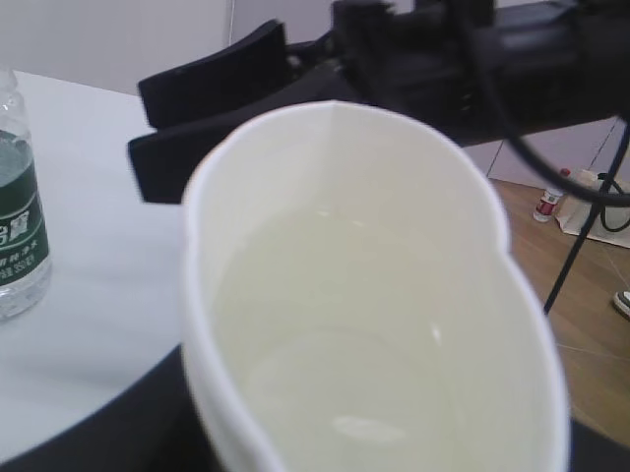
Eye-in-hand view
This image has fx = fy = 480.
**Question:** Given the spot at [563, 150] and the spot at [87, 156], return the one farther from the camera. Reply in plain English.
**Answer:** That would be the spot at [563, 150].

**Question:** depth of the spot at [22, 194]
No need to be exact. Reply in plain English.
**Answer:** I'd say 22 cm.

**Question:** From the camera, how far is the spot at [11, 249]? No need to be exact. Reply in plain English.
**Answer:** Somewhere near 22 cm.

